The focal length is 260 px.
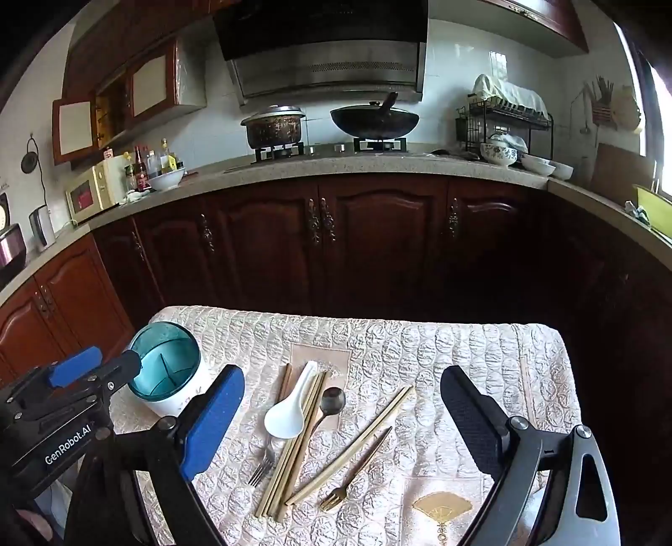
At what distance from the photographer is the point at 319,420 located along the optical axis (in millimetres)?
336

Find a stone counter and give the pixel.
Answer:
(378, 163)

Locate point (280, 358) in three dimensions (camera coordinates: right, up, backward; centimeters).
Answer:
(-9.9, -10.1, -42.5)

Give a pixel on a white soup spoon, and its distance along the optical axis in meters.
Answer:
[290, 410], 0.345 meters

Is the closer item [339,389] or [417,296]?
[339,389]

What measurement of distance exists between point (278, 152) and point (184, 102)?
61.7 centimetres

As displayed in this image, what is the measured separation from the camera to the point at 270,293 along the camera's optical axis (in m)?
0.971

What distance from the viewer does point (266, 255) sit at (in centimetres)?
87.9

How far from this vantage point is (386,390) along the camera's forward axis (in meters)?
0.367

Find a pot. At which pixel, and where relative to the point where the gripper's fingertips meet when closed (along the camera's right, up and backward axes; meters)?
(275, 125), offset (-0.228, 0.659, -0.633)

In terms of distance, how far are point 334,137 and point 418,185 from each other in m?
0.655

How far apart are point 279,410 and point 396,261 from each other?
65.1 centimetres

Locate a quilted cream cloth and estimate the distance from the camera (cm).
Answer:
(441,357), 37.2 cm

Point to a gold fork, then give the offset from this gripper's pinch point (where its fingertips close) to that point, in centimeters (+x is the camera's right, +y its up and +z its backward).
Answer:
[357,471], offset (2.2, -17.5, -13.8)

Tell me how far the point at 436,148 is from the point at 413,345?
1.111 m

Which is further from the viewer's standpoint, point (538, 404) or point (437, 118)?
point (437, 118)

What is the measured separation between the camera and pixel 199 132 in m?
1.072

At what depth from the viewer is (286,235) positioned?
0.833 meters

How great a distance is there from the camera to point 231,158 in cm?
117.0

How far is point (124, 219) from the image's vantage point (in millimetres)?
792

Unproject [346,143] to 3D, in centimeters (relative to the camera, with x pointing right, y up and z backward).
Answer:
(3.8, 76.5, -111.6)

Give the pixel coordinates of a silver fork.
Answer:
(263,462)

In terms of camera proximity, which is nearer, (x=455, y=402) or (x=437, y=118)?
(x=455, y=402)
